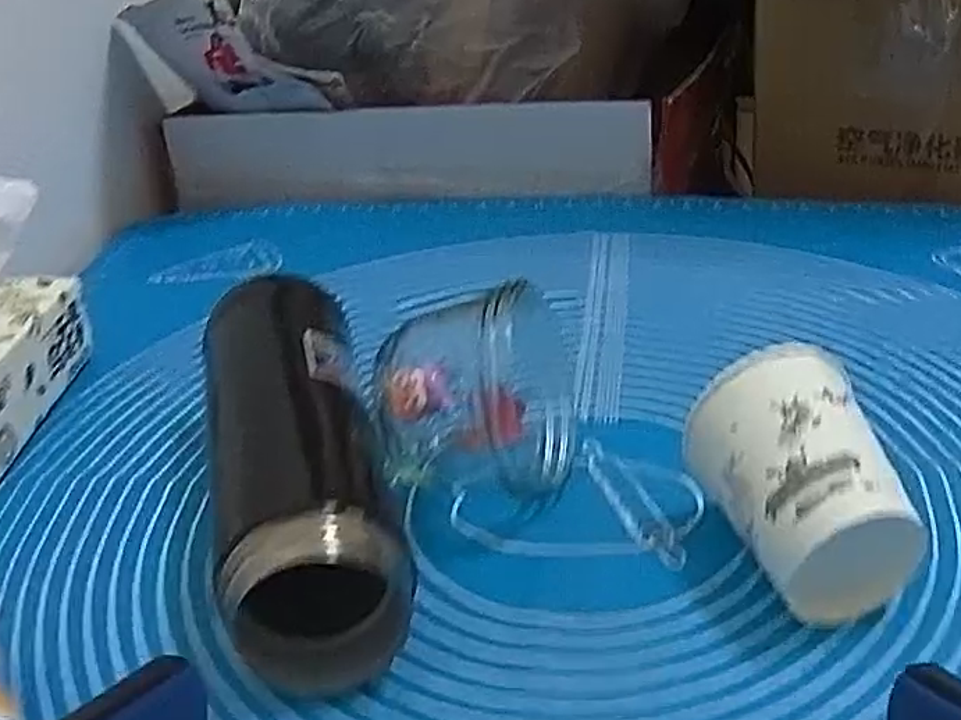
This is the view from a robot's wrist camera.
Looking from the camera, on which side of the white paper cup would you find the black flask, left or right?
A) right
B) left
B)
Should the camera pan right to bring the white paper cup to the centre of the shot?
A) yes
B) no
A)
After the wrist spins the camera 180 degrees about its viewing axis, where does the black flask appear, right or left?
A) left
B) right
B)
